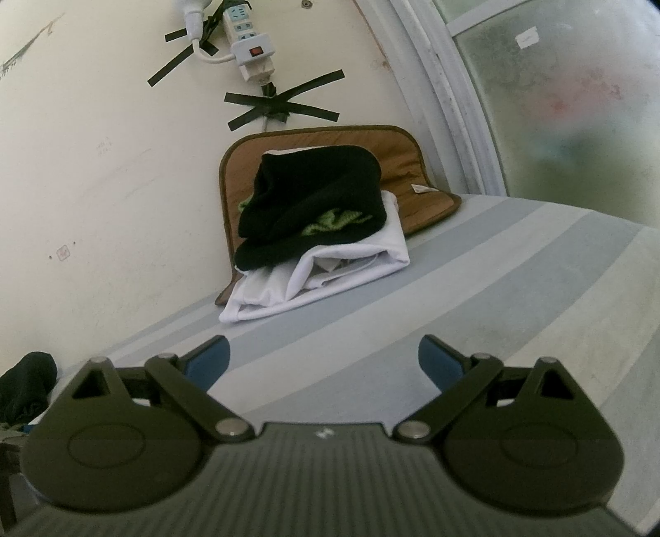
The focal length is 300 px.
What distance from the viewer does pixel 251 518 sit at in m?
0.035

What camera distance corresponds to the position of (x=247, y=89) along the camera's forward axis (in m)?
0.385

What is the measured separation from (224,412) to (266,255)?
0.234 meters

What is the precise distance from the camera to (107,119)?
363mm

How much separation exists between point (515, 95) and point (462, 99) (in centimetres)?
10.8

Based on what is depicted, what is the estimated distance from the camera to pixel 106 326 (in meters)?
0.473

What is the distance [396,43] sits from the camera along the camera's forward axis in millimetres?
379

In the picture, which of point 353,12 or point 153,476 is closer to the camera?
point 153,476

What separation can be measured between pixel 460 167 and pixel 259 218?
0.361 meters

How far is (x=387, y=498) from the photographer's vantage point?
3.8 cm

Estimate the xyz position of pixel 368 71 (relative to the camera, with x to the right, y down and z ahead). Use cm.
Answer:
(8.2, -29.9, 39.3)

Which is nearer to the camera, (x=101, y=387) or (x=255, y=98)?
(x=101, y=387)

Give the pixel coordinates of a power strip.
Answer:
(251,45)

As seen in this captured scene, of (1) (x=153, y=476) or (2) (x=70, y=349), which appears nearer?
(1) (x=153, y=476)

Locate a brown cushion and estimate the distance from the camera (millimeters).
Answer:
(408,165), 458 millimeters

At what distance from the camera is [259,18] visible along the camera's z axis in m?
0.346

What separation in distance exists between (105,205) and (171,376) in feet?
1.540

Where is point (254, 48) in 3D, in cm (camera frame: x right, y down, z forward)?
(-8.5, -30.5, 34.2)

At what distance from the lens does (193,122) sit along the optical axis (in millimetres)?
390
